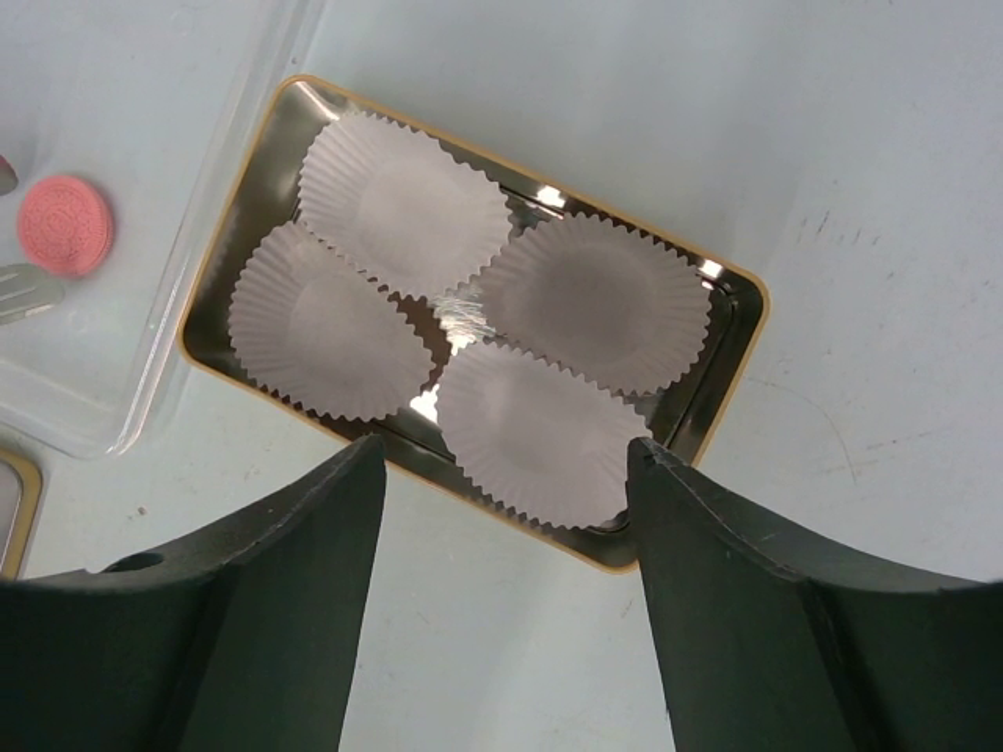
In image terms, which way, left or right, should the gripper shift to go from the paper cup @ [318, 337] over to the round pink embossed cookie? left
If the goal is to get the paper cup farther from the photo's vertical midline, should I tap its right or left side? right
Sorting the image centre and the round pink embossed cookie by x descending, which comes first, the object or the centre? the centre
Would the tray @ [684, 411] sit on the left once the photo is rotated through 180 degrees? yes
